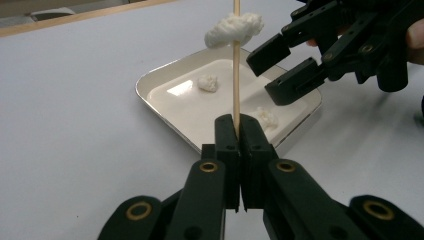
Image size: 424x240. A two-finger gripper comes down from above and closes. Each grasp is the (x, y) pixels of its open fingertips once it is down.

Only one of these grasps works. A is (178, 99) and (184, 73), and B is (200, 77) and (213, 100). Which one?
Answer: B

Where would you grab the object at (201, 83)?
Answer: [[187, 86], [227, 89]]

